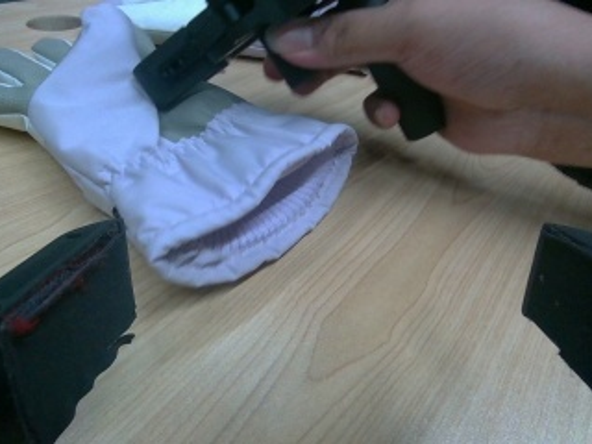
In camera coordinates, the point at 237,193 has a depth of 153 millimetres.
Relative to the camera, the point at 459,369 sits at a depth of 139 millimetres.
Measured from the camera, the closer of the point at 93,209 and the point at 308,330 is the point at 308,330.
